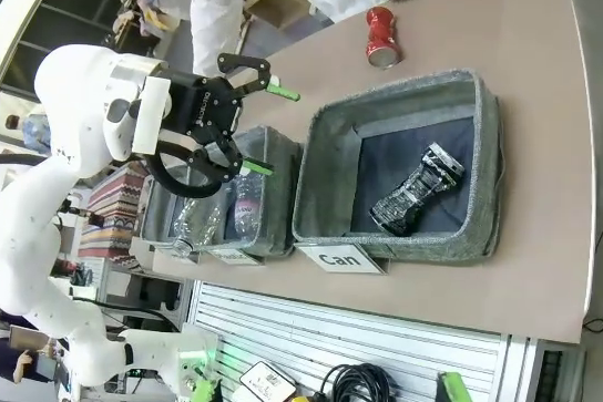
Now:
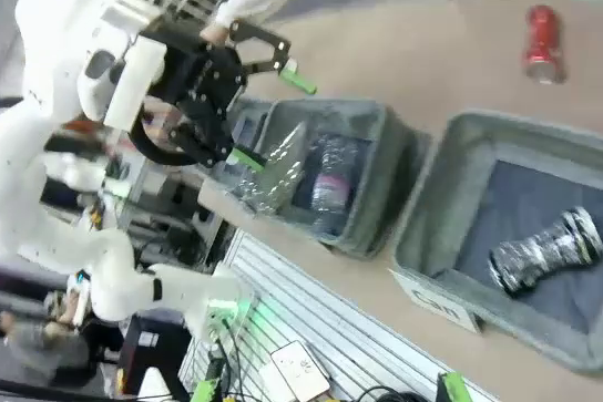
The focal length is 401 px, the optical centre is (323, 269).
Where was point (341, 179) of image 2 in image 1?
[254, 200]
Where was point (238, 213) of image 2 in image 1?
[187, 267]
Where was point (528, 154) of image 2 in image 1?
[383, 122]
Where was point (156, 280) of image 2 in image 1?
[127, 345]
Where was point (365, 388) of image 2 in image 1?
[324, 377]
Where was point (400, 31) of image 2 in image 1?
[280, 74]
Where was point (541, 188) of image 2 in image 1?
[400, 143]
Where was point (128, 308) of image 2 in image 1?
[106, 373]
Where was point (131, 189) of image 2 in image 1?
[97, 292]
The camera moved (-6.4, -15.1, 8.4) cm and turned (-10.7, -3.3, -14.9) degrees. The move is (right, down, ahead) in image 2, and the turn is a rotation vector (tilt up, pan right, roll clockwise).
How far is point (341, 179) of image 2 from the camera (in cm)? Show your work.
Match in image 1: (254, 200)
Lens distortion: small
With the camera's turn undone = (254, 200) rotated by (10.7, 3.3, 14.9) degrees = (305, 107)
Parallax in y = 107 − 179 = -72 px
Pixels from centre = 107 − 269 = -162 px
Depth = (focal length × move down − pixels from centre × move ahead) ÷ parallax = (401 × (-15.1) − (-162) × 8.4) ÷ (-72) = (-6055.1 − (-1360.8)) ÷ (-72) = -4694.3 ÷ (-72) = 65.2 cm
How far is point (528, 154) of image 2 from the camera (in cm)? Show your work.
Match in image 1: (383, 122)
Lens distortion: too large to triangulate
Depth ≈ 45.3 cm
